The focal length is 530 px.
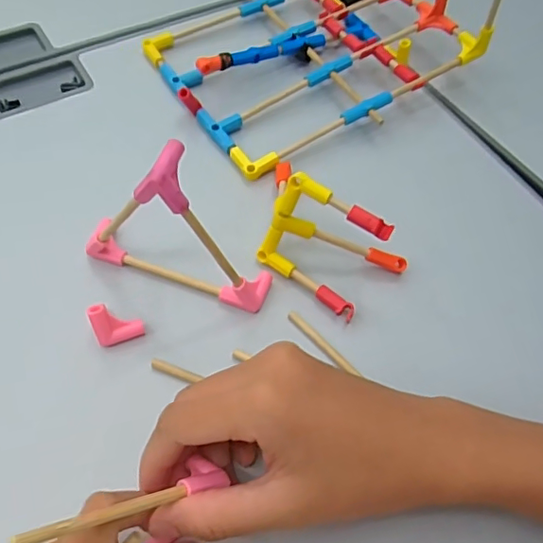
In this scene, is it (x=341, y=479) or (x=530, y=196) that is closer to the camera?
(x=341, y=479)

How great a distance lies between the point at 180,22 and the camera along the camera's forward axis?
43.8 cm

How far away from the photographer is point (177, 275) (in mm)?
320

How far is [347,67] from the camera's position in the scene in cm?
40.8

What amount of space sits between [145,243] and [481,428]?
0.21m

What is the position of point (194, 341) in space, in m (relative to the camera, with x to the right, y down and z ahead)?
(-0.044, 0.040, 0.306)

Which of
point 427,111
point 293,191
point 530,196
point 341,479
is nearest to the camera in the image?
point 341,479

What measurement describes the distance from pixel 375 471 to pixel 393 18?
40.8 cm

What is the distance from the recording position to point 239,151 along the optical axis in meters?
0.36

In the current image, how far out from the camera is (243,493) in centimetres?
21.5

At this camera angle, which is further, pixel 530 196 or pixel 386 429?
pixel 530 196

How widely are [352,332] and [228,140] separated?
0.16 meters

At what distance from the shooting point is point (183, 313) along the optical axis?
31.2cm

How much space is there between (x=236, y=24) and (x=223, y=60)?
84 millimetres

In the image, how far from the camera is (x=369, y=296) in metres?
0.33

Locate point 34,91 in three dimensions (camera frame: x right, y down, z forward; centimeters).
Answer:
(-17.6, -13.4, 39.6)

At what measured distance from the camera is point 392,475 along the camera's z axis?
0.21 m

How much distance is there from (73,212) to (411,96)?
0.28 m

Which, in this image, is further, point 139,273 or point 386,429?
point 139,273

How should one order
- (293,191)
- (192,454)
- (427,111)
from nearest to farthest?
(192,454) < (293,191) < (427,111)

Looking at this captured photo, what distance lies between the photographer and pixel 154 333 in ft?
1.00

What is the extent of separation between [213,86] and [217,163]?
0.268ft

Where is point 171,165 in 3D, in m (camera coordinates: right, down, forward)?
(-0.046, -0.049, 0.243)
